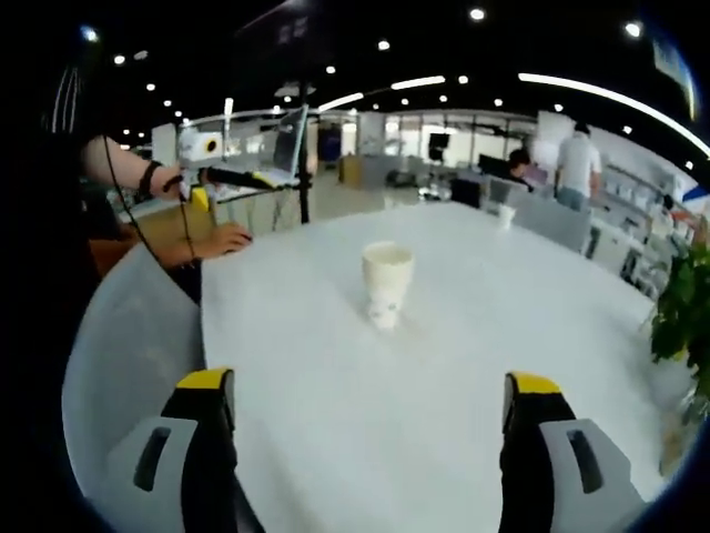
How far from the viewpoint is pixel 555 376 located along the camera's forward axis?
0.245m

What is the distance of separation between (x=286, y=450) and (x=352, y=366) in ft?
0.452

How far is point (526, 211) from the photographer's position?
2.981ft

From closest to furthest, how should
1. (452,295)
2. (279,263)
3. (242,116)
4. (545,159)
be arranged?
1. (452,295)
2. (279,263)
3. (545,159)
4. (242,116)

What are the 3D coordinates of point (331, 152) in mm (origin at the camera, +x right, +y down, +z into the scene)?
(-884, -2869, 5197)

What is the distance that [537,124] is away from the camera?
3.252m

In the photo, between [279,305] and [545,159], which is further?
[545,159]

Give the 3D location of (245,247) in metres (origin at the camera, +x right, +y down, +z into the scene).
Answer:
(-0.339, -0.065, 0.593)

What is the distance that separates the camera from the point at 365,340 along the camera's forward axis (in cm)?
33.0

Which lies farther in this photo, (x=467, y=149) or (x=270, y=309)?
(x=467, y=149)

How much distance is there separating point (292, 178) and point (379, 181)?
5.035 meters

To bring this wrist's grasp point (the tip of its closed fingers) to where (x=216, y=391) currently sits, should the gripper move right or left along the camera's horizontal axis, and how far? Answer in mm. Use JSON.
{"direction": "left", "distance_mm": 75}

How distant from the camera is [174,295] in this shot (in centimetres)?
31.1

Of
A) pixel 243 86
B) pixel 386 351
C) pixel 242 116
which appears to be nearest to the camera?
pixel 386 351

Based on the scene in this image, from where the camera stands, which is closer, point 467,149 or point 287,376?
point 287,376

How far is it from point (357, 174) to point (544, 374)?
5.520 m

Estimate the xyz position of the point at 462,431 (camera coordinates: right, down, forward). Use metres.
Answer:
(0.105, 0.178, 0.201)

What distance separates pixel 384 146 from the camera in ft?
16.773

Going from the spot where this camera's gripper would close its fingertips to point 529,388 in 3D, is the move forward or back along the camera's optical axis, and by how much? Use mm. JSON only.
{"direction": "back", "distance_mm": 55}

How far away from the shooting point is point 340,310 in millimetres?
386

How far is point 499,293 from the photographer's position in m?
0.442

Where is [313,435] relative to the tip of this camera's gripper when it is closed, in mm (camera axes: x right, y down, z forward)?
(-68, 117, 69)

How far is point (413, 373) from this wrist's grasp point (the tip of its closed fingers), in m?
0.176

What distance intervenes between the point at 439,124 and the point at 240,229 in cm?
579.9

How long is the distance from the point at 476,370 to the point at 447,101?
20.519ft

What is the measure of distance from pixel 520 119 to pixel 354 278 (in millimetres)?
6046

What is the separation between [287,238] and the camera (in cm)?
65.3
